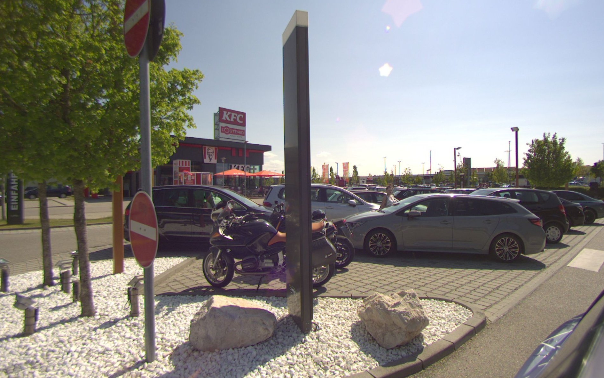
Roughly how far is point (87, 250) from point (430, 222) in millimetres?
8076

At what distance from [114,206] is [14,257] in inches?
146

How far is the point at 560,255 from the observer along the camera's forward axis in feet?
25.1

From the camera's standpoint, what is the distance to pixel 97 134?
307cm

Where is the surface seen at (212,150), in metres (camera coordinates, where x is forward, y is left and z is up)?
(38.38, 10.91, 4.52)

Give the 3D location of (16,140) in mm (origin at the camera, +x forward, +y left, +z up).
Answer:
(3476, 3184, 526)

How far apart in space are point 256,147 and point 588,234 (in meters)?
34.8

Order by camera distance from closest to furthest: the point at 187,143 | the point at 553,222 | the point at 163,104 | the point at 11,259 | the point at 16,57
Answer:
1. the point at 16,57
2. the point at 163,104
3. the point at 11,259
4. the point at 553,222
5. the point at 187,143

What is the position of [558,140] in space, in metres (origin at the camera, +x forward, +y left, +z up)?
(22.50, -17.91, 3.30)

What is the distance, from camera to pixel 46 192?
4520mm

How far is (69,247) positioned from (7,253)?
1179 millimetres

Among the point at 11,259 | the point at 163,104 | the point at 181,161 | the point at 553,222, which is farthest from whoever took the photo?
the point at 181,161

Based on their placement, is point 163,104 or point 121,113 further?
point 163,104

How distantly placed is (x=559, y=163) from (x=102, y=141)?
91.6 ft

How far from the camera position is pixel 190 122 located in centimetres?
365

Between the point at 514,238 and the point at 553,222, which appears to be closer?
the point at 514,238

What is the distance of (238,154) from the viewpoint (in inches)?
1611

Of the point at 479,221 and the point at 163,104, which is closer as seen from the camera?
the point at 163,104

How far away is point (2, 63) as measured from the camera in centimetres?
228

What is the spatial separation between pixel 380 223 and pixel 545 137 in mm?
22898

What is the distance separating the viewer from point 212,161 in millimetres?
38375

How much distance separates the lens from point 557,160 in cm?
2267

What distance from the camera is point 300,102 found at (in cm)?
308
